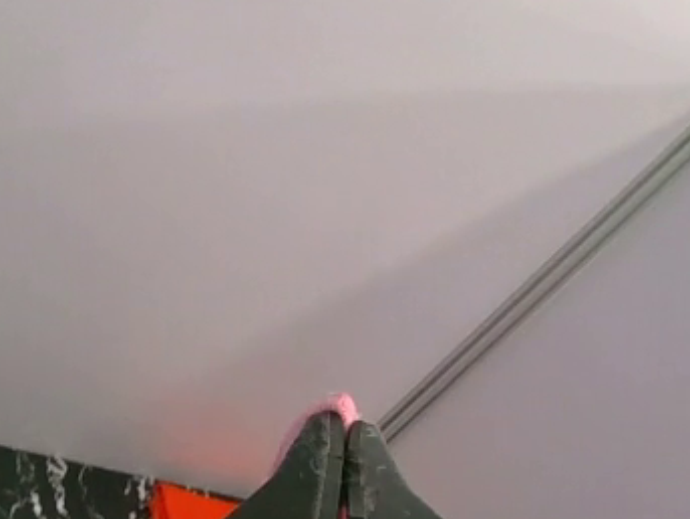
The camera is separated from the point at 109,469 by 1.045 meters.
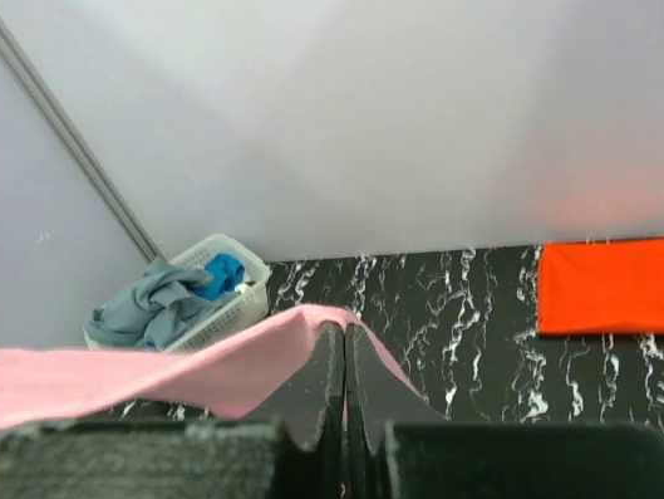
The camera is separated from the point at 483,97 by 0.772 meters.
